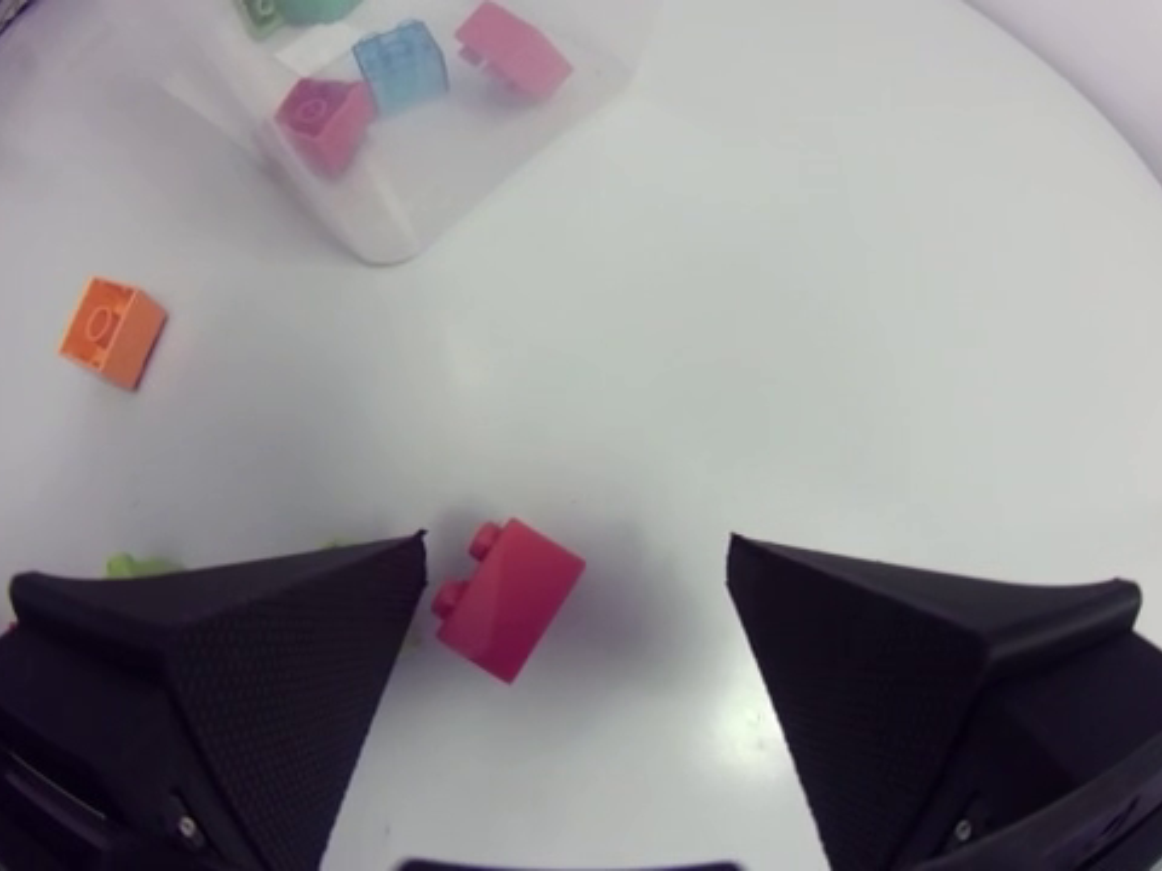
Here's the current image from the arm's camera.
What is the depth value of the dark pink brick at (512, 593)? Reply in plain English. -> I'd say 11.0 centimeters.
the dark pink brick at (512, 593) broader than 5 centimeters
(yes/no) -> no
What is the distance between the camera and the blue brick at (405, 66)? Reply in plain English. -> Maybe 17.6 centimeters.
